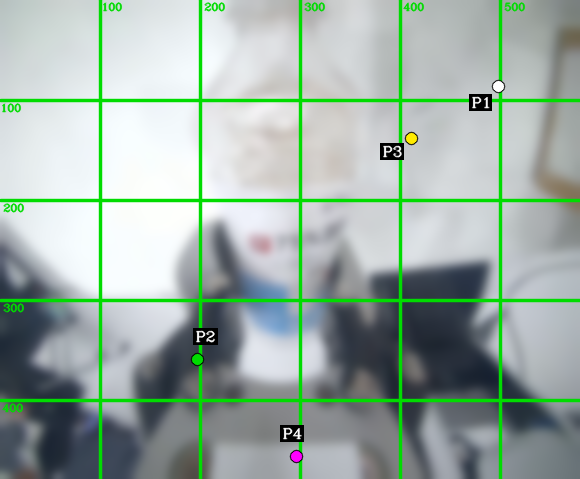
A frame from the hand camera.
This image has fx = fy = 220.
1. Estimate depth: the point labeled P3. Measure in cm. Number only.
14.4
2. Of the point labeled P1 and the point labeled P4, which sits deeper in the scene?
point labeled P1
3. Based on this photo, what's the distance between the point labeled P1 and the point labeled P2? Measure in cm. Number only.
21.6
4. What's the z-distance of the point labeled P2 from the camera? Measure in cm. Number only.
6.6
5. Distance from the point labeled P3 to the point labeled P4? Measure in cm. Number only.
17.7
